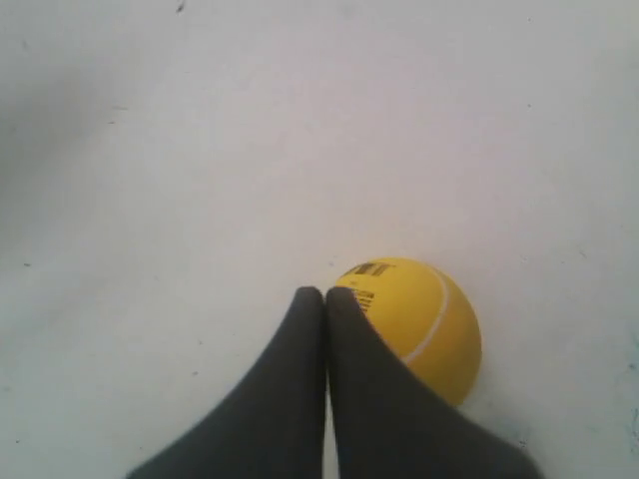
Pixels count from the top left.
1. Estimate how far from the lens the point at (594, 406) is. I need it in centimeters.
20.1 centimeters
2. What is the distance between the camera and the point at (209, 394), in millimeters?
201 millimeters
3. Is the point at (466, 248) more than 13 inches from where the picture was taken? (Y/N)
N
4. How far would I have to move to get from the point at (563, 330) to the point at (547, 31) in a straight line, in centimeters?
13.1 centimeters
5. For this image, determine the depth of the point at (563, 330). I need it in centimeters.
20.5 centimeters
